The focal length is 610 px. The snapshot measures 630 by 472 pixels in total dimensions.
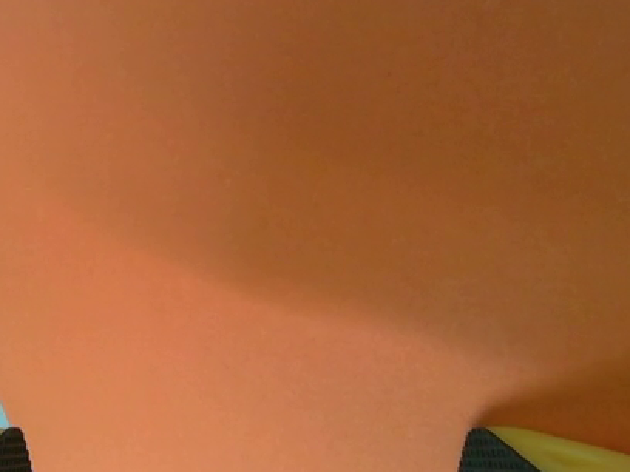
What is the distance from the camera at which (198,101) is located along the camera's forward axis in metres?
0.091

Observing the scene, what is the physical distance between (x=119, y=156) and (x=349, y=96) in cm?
4.3

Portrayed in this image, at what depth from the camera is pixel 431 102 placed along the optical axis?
0.077 meters

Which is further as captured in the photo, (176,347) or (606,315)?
(176,347)

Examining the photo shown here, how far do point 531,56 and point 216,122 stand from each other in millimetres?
44

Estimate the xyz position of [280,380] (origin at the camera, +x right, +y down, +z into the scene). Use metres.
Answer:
(-0.006, 0.026, 0.108)

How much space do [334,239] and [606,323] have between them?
0.119ft

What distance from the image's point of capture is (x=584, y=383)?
83 mm

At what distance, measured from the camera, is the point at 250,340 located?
107 millimetres

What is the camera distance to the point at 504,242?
0.081 m

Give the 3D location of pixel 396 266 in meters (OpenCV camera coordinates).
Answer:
(0.011, 0.004, 0.088)

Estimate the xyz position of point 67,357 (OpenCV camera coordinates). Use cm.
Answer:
(-5.6, 2.7, 13.2)

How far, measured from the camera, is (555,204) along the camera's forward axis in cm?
7.6

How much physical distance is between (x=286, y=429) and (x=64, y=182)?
0.062 meters

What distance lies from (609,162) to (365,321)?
0.040m

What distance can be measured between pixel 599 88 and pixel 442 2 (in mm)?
20

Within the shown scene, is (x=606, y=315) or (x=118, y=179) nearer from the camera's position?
(x=606, y=315)

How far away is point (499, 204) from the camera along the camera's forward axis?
7.9 cm

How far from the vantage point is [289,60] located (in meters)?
0.082

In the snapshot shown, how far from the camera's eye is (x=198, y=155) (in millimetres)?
95
